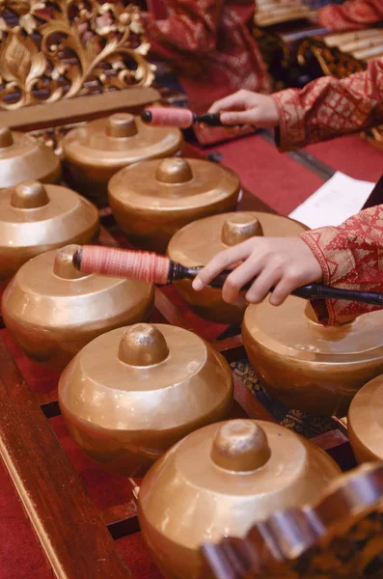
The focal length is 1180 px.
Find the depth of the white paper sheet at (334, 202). I'd say 2.1m.
